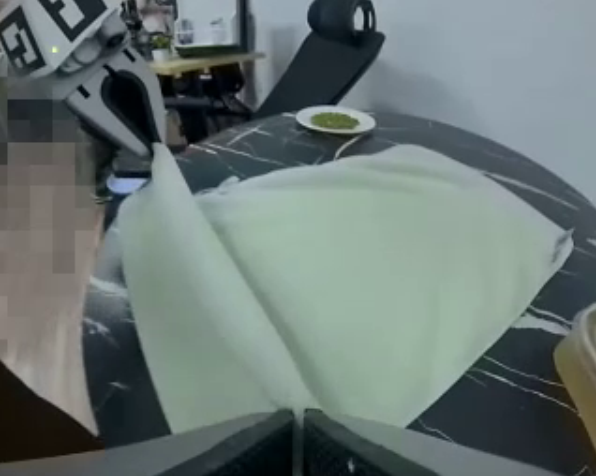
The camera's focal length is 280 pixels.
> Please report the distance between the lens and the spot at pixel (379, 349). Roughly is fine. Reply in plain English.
Looks like 20 centimetres.
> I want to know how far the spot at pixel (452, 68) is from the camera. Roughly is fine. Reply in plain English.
76 centimetres.
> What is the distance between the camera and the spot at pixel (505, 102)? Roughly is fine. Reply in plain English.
I'd say 65 centimetres.
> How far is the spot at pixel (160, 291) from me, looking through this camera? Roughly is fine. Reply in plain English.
Roughly 21 centimetres from the viewpoint.
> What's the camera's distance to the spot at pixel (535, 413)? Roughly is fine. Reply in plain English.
Around 15 centimetres.
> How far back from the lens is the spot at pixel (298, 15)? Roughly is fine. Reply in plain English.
Depth: 149 centimetres.
